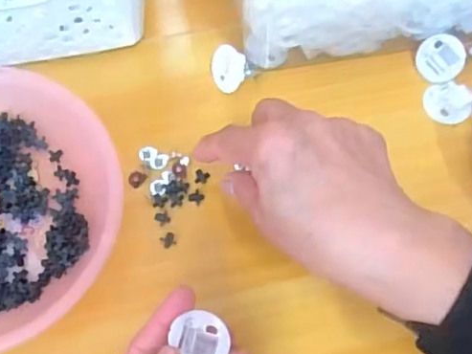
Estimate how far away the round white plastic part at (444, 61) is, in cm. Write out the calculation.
Endpoints: (414, 58), (466, 58)
True size ≈ 3.7 cm
Size in pixels = 466 − 414 = 52 px
Focal length ≈ 570 px
Distance from the camera = focal length × true size ÷ size in pixels = 570 × 3.7 ÷ 52 = 40.6 cm
